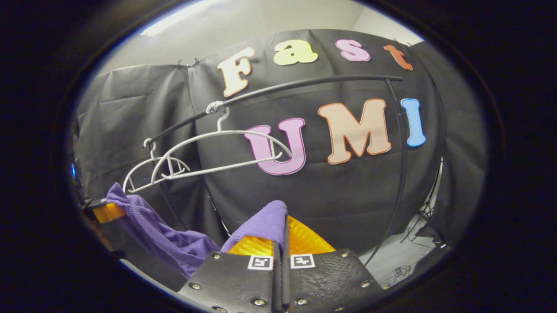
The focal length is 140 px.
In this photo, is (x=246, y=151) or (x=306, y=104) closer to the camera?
(x=306, y=104)

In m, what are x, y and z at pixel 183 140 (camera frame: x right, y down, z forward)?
(-0.500, -0.119, 0.592)

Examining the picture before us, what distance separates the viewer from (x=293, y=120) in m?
0.613

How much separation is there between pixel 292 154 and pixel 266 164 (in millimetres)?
146

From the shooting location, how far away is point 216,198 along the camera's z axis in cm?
76.4

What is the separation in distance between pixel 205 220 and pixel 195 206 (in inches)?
4.76

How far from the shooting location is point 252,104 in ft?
2.131

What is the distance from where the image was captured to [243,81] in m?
0.629

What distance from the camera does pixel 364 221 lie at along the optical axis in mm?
644

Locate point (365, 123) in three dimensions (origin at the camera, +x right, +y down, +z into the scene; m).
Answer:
(0.390, -0.192, 0.524)

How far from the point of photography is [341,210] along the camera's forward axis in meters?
0.663

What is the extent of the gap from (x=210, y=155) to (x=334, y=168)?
671 mm

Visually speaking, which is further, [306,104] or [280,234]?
[306,104]

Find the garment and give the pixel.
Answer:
[165, 230]

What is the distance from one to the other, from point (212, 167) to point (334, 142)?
2.184 feet

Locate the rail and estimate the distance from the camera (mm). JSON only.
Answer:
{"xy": [304, 82], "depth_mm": 276}

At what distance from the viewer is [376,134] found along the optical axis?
0.527m

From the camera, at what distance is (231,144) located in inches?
27.69

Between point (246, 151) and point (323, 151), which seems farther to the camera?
point (246, 151)
